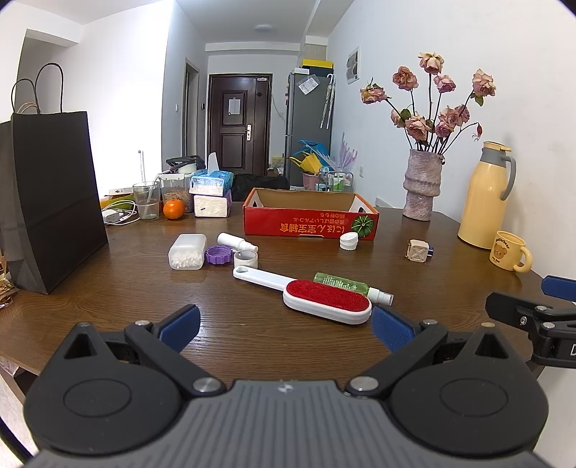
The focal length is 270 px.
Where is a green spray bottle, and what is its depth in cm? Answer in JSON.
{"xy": [347, 287], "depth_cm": 39.9}
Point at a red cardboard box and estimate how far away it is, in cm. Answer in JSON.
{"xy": [310, 223], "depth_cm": 63.4}
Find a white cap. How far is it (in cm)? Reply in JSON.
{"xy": [348, 240], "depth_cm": 58.3}
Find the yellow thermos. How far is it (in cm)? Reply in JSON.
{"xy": [484, 202], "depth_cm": 60.8}
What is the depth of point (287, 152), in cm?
329.0
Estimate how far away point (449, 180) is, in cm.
102.2
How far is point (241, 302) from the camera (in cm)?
39.7
